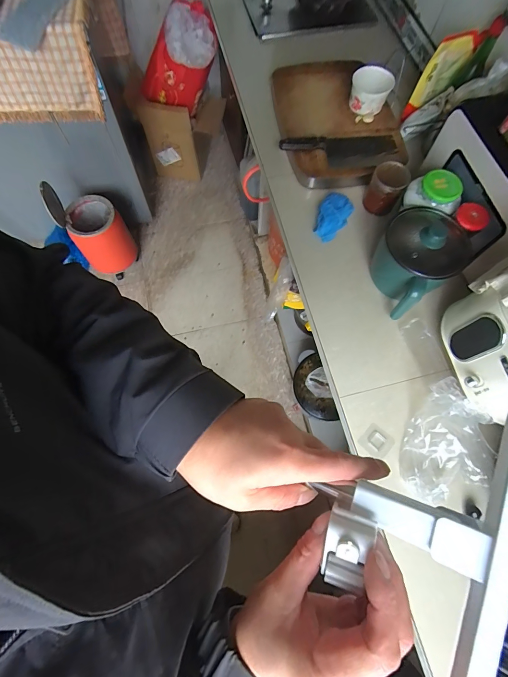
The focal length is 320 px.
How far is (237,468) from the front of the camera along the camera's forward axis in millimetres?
209

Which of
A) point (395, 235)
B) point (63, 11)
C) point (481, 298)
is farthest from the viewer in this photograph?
point (63, 11)

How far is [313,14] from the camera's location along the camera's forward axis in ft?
3.55

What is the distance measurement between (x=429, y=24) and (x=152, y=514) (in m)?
1.41

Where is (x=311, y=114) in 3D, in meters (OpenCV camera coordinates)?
(0.156, -0.606, 0.861)

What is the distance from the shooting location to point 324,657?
0.585 feet

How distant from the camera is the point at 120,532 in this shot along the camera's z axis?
0.711 feet

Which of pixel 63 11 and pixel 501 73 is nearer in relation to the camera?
pixel 501 73

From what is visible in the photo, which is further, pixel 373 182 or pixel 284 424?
pixel 373 182

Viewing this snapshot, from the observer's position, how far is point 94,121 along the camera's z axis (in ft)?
3.77

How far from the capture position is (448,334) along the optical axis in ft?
2.11

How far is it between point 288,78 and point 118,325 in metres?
1.00

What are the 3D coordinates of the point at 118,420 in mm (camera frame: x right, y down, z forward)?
(-96, 58, 225)

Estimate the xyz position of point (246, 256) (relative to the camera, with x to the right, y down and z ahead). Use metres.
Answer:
(-0.040, -0.412, 1.592)

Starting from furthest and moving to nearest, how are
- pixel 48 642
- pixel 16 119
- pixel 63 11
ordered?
pixel 16 119 > pixel 63 11 > pixel 48 642

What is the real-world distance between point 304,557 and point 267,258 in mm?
1447

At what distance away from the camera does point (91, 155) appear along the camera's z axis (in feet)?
4.15

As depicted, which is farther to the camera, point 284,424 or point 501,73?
point 501,73

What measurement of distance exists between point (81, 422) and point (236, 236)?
152.3 cm

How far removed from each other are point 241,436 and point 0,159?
1555mm

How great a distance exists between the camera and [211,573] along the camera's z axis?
29.5 cm

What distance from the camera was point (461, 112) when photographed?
67.8 centimetres

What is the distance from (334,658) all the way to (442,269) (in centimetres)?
62.2
